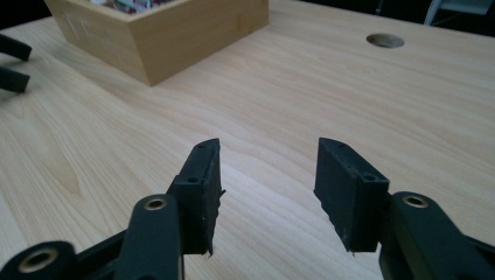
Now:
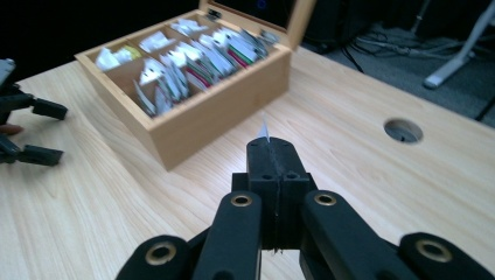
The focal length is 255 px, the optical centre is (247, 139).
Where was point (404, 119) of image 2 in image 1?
[384, 33]
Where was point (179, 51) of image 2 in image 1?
out of view
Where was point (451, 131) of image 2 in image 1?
[429, 37]
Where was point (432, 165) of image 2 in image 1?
[418, 59]
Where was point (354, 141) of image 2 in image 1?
[340, 50]
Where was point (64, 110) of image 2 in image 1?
[27, 48]
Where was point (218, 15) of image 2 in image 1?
out of view
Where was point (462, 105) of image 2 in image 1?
hidden
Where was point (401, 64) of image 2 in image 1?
hidden
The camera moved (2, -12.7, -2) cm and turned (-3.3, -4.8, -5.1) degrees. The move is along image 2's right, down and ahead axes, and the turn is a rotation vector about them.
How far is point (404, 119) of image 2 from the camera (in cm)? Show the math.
Same point in image 1: (384, 33)
Lens distortion: small
Without the rotation = (384, 33) rotated by (3.3, 4.8, 5.1) degrees = (427, 24)
Shift in y = 24 - 119 = -95 px
Pixels from centre = 24 - 139 = -115 px
Depth = (focal length * move down - pixels from centre * move ahead) / shift = (255 * (-12.7) - (-115) * (-2)) / (-95) = (-3238.5 - 230) / (-95) = -3468.5 / (-95) = 36.5 cm
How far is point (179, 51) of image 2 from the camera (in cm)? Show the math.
Same point in image 1: out of view, so can't triangulate
Estimated depth ~ 38.2 cm
